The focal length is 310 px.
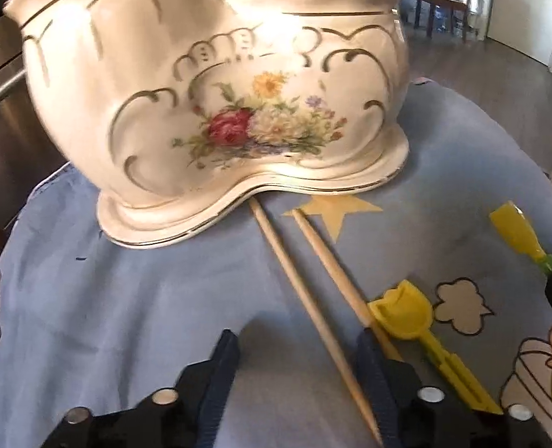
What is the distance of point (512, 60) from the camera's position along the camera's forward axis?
192.7cm

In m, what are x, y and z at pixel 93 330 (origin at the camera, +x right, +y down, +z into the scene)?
(-0.094, 0.050, 0.130)

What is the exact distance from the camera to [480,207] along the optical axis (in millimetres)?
158

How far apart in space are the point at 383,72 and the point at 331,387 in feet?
0.414

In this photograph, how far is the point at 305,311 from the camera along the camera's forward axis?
0.130 meters

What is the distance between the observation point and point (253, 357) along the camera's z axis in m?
0.119

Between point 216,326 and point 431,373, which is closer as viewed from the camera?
point 431,373

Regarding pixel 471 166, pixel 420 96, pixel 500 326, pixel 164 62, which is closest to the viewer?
pixel 164 62

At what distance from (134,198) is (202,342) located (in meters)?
0.072

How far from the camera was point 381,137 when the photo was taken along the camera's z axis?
0.143 m

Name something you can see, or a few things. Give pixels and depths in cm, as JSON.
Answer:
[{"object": "short yellow plastic scoop", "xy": [404, 318], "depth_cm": 11.8}, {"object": "cream ceramic utensil holder", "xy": [209, 100], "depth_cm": 10.7}]

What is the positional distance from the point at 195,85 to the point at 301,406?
4.91 inches

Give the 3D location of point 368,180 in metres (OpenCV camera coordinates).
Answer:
(0.046, -0.023, 0.150)

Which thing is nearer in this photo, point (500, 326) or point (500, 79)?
point (500, 326)

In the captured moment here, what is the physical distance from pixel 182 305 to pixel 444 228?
14.2cm

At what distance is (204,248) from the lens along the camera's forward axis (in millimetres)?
158

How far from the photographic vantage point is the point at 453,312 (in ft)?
0.394

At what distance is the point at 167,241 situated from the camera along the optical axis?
144 mm
